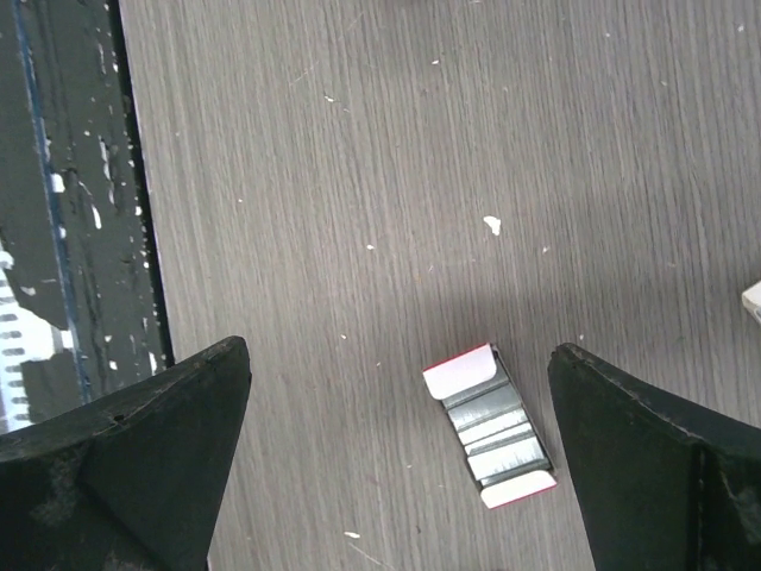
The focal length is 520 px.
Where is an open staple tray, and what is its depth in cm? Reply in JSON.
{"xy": [491, 426], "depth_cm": 24.6}
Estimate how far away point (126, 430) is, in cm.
8.5
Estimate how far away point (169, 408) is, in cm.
10.0
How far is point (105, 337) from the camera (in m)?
0.308
